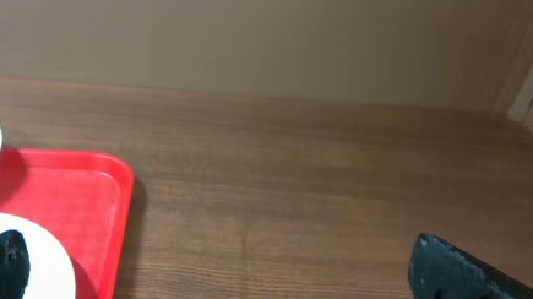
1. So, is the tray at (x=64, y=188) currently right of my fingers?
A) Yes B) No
B)
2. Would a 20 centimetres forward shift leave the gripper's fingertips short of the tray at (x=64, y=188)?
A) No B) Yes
B)
